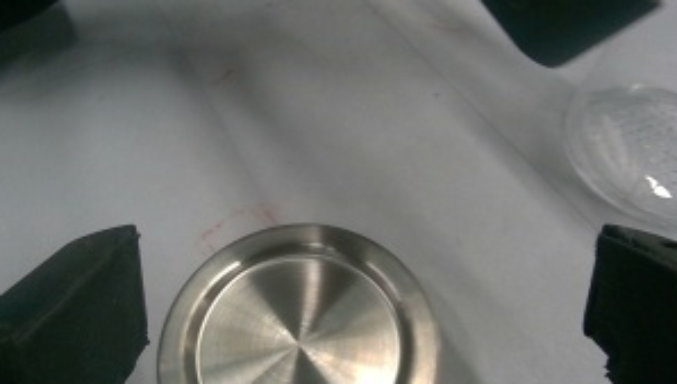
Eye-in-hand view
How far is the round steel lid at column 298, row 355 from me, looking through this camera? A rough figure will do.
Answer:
0.12 metres.
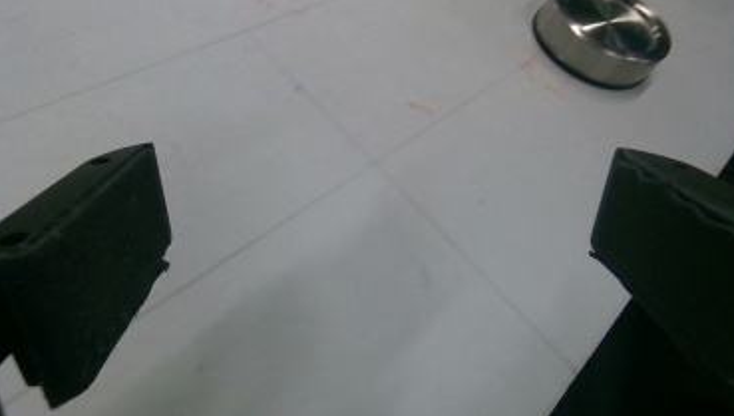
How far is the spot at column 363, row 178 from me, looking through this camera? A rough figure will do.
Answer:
0.17 metres.
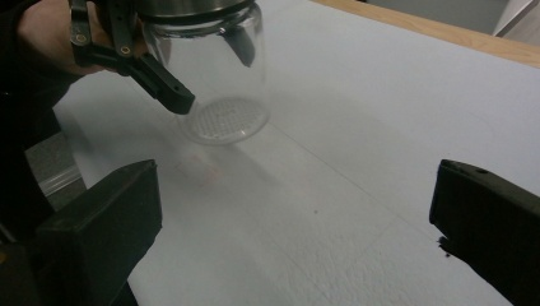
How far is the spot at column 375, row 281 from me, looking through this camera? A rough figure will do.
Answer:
0.20 metres.
